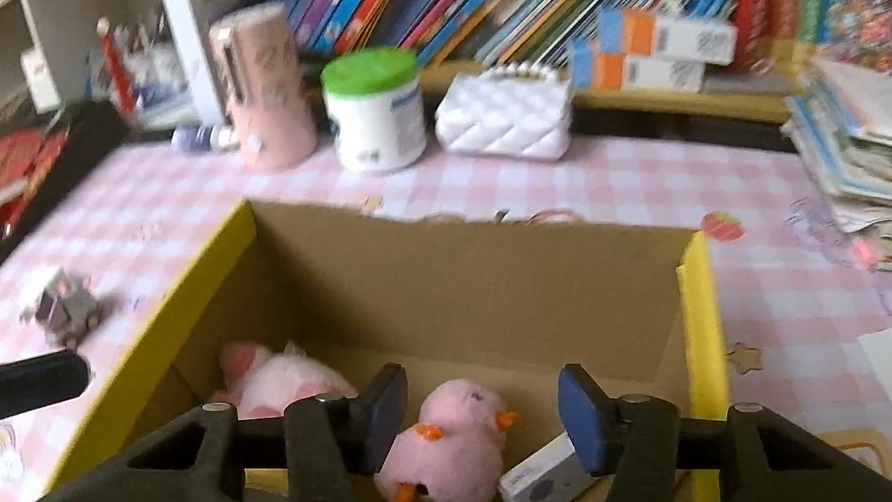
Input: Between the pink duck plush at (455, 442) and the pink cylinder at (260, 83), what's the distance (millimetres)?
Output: About 398mm, straight-line.
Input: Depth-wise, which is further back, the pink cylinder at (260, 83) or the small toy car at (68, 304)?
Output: The pink cylinder sits farther back.
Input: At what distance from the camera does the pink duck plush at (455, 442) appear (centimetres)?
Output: That's 22cm.
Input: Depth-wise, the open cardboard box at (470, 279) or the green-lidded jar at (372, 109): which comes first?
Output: The open cardboard box is the nearer one.
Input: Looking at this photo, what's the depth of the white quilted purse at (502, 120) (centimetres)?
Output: Its depth is about 46cm.
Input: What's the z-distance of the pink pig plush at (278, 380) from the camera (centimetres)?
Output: Its depth is about 23cm.
